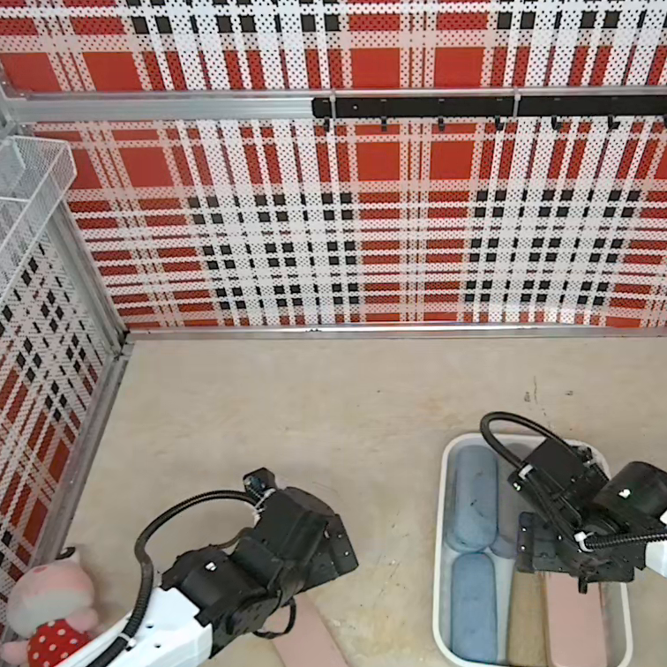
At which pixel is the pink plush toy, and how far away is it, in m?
(41, 595), 0.835 m
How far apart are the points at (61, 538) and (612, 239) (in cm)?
102.7
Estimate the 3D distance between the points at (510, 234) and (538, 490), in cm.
64.3
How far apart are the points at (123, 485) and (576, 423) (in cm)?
75.5
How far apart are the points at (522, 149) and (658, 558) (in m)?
0.695
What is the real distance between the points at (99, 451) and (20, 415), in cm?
13.9
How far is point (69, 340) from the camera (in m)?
1.125
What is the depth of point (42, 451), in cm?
103.5
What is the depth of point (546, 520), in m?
0.643
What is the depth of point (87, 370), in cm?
119.4
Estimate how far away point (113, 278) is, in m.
1.182
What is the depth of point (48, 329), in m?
1.058
